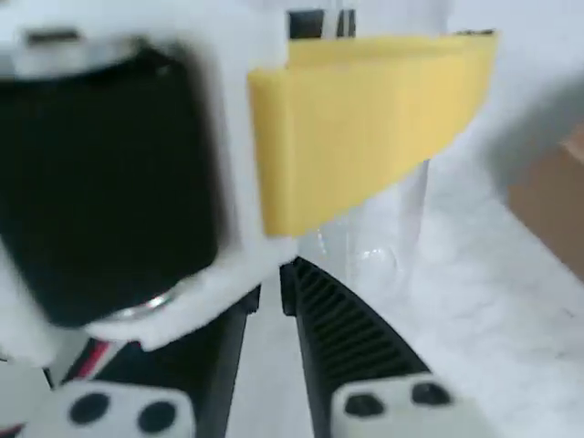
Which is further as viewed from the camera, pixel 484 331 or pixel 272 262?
pixel 484 331

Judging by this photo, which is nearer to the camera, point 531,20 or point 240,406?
point 240,406

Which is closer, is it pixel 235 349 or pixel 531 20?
pixel 235 349

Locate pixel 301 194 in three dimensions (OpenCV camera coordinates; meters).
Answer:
(0.002, -0.003, 0.068)

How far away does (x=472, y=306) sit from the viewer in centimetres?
19.4

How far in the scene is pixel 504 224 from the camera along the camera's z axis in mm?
212

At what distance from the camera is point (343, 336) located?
0.316 ft

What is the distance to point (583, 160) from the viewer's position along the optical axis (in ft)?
0.517

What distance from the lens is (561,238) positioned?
0.188 m

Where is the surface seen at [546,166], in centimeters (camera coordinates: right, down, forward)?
(11.0, -2.0, 17.7)

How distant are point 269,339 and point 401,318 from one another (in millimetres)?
63

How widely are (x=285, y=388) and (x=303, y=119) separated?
156mm

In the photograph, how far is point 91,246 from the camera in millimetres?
58

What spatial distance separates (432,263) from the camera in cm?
20.7

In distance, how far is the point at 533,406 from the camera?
17.2 centimetres

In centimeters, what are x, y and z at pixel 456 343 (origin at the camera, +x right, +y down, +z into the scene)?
(7.6, 5.9, 18.8)

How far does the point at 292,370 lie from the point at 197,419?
123 millimetres

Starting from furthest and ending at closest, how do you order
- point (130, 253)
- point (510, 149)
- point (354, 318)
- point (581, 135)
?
point (510, 149) → point (581, 135) → point (354, 318) → point (130, 253)

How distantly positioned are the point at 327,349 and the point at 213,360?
0.082 feet

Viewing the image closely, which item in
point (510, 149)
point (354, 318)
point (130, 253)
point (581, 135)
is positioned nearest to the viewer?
point (130, 253)

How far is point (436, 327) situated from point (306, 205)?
0.488ft

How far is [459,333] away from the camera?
0.621ft

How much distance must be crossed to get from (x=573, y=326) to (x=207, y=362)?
6.87 inches
